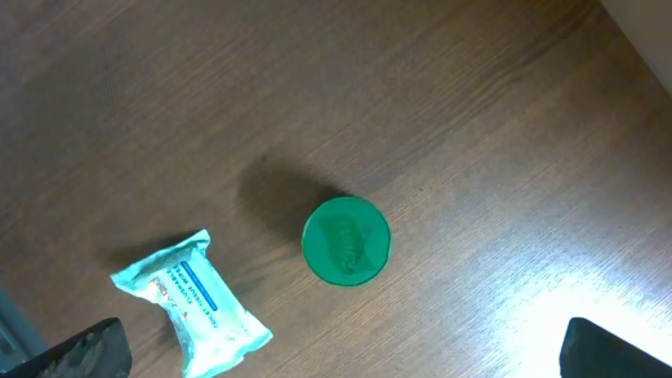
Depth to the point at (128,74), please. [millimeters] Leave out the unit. 387
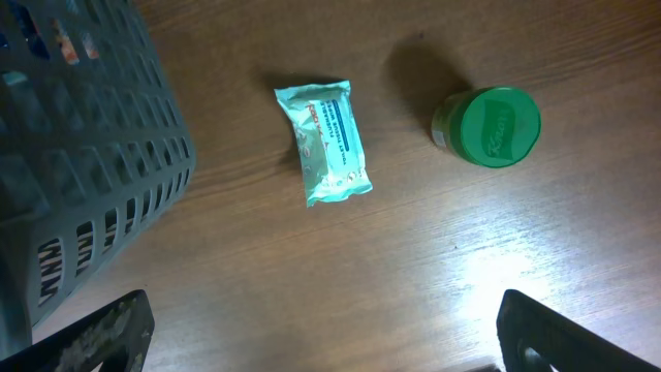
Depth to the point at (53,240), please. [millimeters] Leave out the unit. 128
